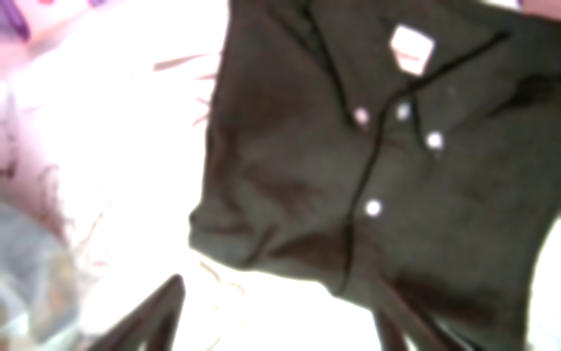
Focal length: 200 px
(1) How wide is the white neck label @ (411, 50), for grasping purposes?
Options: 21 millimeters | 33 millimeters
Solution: 33 millimeters
